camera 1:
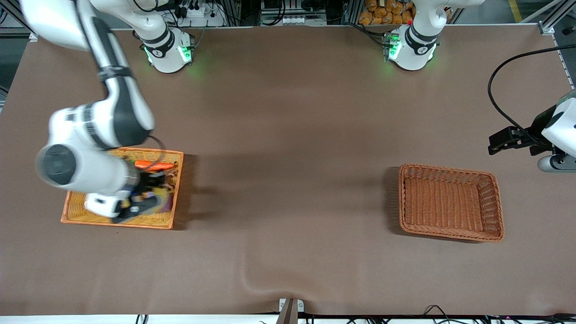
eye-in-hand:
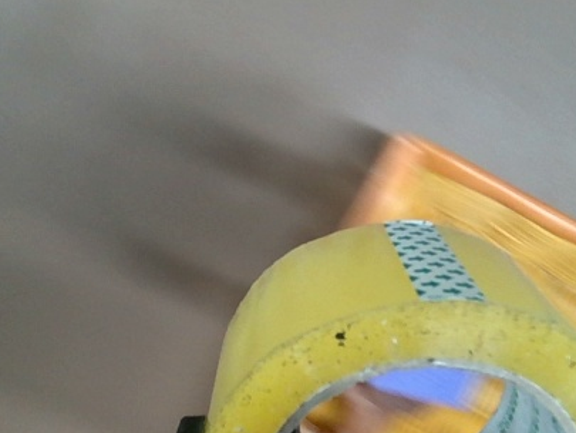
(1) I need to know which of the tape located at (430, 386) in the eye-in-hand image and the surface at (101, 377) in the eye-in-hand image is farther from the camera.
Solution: surface at (101, 377) in the eye-in-hand image
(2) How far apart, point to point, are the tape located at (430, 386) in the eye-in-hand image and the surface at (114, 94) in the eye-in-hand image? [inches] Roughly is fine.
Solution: 10
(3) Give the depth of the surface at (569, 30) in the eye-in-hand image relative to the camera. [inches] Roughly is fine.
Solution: 13
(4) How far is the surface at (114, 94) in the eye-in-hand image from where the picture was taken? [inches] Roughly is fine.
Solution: 14
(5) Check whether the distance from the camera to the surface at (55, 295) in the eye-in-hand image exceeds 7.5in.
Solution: yes
